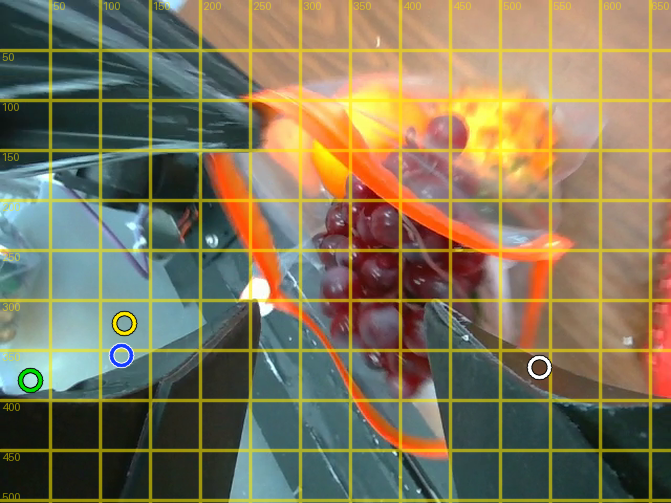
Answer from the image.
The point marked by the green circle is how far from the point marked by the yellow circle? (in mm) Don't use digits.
two hundred seventeen millimetres

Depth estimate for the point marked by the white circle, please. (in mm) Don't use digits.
eighty-five millimetres

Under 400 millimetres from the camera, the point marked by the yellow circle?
nope

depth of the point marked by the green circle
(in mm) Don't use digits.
six hundred five millimetres

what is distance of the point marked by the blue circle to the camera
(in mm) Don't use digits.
five hundred twenty-three millimetres

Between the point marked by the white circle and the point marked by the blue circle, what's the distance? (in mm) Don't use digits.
five hundred fifty-four millimetres

